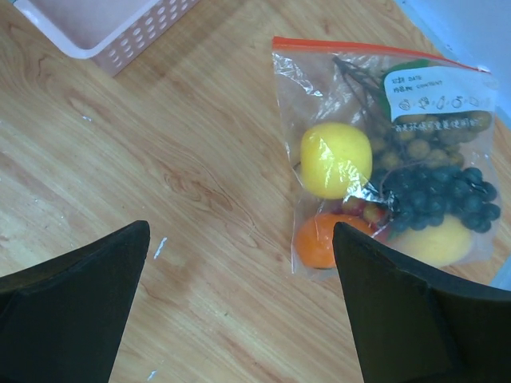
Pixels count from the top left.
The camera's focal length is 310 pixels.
Input: Which side should I shove the yellow fruit seen at 336,153 from, right or left, so it slides out of the frame across the closer side edge?
[A] right
[B] left
Output: B
Input: Would the yellow fruit seen at 336,153 be left of centre in a horizontally flipped copy of this image?
[A] yes
[B] no
Output: A
Input: Where would you grab the bag seen at 389,125, its left or right side, to pull it out toward the nearest side edge of the image?
[A] left
[B] right
Output: B
